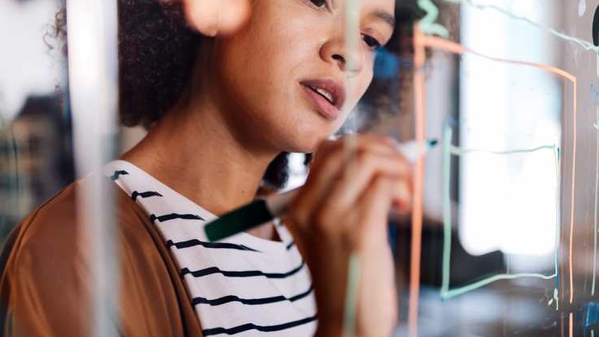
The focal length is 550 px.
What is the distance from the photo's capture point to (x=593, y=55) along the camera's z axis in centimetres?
71

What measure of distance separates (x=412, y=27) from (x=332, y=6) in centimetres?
9

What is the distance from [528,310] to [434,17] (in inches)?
14.7

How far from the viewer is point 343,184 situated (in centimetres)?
46

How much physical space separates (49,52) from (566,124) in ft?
1.91

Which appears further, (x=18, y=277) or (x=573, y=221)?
(x=573, y=221)

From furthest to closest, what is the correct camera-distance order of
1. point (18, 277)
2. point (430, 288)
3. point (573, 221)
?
1. point (573, 221)
2. point (430, 288)
3. point (18, 277)

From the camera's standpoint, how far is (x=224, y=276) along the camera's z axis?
0.48 metres

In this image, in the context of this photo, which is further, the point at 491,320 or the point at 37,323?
the point at 491,320

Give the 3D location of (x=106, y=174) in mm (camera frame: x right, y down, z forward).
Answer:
(-142, 4, 416)

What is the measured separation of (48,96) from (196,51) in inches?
5.0

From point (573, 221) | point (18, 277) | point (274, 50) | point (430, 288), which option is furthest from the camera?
point (573, 221)

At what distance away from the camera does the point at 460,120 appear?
553 millimetres

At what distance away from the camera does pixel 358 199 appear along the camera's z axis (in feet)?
1.52

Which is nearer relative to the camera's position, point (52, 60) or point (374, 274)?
point (52, 60)

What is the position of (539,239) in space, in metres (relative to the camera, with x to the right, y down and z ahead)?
(0.29, 0.09, 0.65)

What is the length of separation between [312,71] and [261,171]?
10 cm

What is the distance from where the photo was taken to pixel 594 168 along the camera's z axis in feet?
2.42

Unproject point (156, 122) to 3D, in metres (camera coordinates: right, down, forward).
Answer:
(-0.12, -0.04, 0.46)

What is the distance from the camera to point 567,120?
0.67 m

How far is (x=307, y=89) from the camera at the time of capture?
47 centimetres

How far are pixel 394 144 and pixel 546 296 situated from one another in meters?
0.33

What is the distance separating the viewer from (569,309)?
2.32 ft
